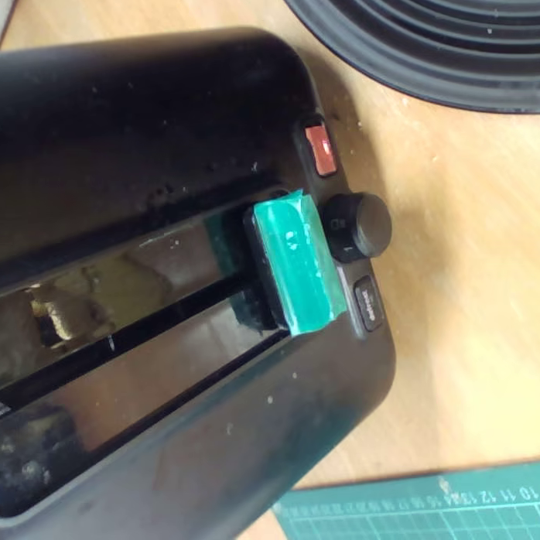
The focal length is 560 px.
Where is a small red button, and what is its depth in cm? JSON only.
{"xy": [316, 135], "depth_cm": 32.4}
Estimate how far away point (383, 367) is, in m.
0.346
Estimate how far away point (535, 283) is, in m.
0.309
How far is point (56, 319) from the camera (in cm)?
21.5
